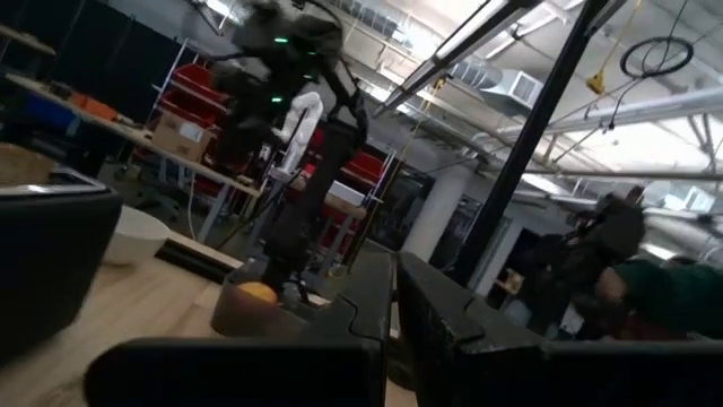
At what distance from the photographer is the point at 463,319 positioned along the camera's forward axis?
0.066 meters

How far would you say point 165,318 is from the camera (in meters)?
0.542

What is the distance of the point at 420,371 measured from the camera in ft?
0.268

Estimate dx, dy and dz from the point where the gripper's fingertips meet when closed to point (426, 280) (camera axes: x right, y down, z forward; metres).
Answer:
(0.004, -0.002, -0.025)

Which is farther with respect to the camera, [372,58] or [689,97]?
[372,58]

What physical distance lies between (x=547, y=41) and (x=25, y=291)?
13.108 ft

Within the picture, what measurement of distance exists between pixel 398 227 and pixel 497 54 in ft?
8.299

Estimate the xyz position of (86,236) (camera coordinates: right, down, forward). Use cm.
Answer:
(-28.0, 3.0, 36.6)

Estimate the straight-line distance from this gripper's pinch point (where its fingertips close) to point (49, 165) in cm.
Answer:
39.0

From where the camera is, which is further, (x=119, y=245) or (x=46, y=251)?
(x=119, y=245)

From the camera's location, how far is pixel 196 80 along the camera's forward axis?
3635 mm

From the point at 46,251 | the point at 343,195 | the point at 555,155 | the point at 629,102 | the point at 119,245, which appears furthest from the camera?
the point at 555,155

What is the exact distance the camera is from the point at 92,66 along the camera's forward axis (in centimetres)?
348.4

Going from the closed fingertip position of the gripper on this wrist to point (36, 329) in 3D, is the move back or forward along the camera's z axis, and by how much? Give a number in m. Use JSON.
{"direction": "forward", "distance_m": 0.243}

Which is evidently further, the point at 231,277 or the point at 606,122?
the point at 606,122

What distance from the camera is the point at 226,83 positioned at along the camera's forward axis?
49.7 cm

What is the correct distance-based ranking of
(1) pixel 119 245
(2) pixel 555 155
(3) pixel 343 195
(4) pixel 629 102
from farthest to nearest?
(2) pixel 555 155, (4) pixel 629 102, (3) pixel 343 195, (1) pixel 119 245

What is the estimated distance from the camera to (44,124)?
99.44 inches

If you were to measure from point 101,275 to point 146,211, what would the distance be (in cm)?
335.5

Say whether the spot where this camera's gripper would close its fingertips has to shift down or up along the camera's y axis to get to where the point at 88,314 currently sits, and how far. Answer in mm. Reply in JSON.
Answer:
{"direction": "down", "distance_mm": 120}

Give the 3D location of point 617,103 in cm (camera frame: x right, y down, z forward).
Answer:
(234.2, -95.3, 334.2)

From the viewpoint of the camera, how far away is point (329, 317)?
6.7 centimetres

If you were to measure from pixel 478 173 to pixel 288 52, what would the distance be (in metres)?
5.132

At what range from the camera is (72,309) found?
399 millimetres

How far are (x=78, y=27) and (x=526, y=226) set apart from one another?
5529 millimetres

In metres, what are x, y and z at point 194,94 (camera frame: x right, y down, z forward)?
(-1.681, -1.119, 3.623)

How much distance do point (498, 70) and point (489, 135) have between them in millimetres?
1510
